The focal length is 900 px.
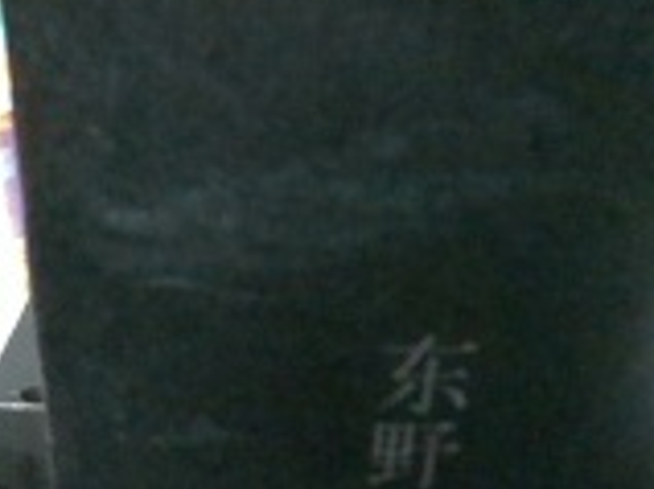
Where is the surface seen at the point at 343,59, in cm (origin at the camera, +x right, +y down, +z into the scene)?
(0.1, -0.9, 4.5)

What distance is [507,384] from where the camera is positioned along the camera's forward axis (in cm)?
5.4

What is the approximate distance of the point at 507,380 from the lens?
0.178ft

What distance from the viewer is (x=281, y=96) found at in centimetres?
4.6

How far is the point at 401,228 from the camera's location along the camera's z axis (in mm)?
49

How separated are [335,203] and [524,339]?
1.4cm

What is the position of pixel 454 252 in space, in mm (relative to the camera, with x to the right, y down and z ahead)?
(7, 0, 50)

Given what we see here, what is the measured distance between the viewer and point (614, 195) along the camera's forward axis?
0.164ft

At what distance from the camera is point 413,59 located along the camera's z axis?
0.045 meters

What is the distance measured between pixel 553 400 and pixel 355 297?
0.015 m

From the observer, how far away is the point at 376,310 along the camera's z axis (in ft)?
0.167

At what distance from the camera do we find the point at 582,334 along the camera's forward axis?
54 mm

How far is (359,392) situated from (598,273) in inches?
0.59

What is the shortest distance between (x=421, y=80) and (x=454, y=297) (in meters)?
0.013

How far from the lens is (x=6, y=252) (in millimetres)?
423

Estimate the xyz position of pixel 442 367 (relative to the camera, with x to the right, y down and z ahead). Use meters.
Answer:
(0.007, 0.007, 0.053)

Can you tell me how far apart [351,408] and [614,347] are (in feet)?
0.052
